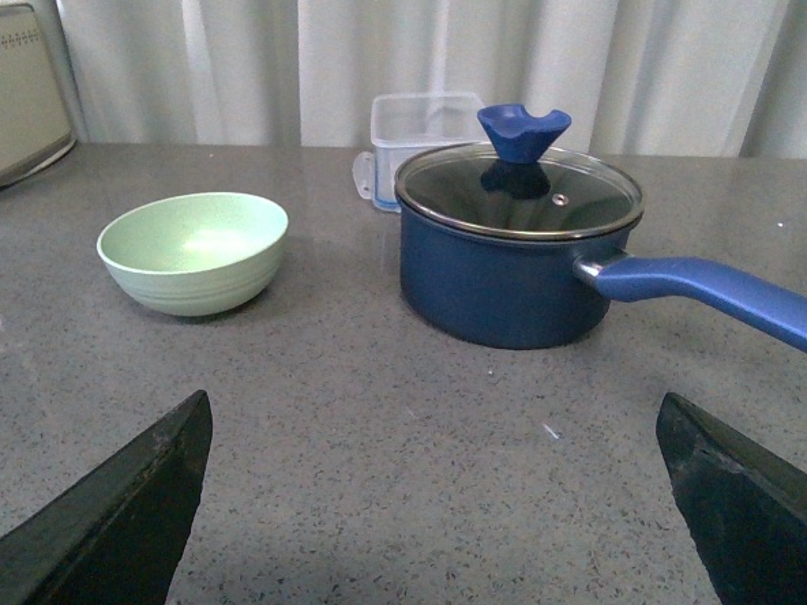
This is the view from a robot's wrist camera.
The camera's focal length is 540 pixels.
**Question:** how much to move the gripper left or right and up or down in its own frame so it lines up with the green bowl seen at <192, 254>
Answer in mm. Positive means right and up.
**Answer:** -165, -135

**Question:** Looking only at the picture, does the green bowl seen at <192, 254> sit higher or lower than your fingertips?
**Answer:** higher

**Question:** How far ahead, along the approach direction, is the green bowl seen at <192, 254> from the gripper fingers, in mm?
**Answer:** 328

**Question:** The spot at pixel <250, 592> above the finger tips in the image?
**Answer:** no

